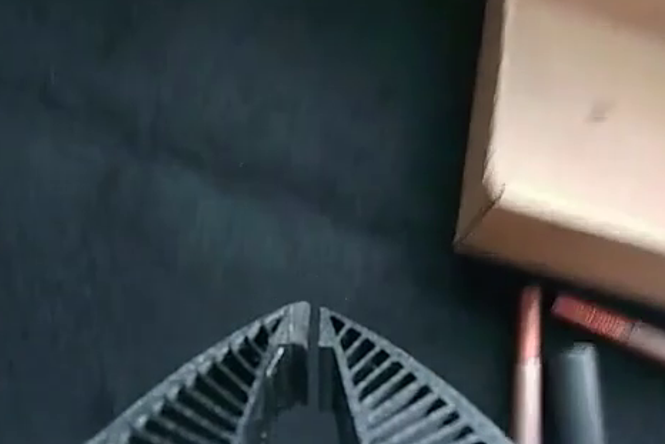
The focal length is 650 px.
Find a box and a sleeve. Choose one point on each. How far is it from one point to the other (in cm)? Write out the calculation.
Box: at (598, 254), depth ≈ 20.4 cm
Sleeve: at (577, 401), depth ≈ 19.6 cm
Difference across the image ≈ 4.5 cm
Depth difference = 20.4 − 19.6 = 0.8 cm
Straight-line distance = √(difference across the image² + depth difference²) = √(4.5² + 0.8²) = 4.6 cm
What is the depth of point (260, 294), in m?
0.196
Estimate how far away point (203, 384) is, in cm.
10.5
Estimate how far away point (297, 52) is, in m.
0.240
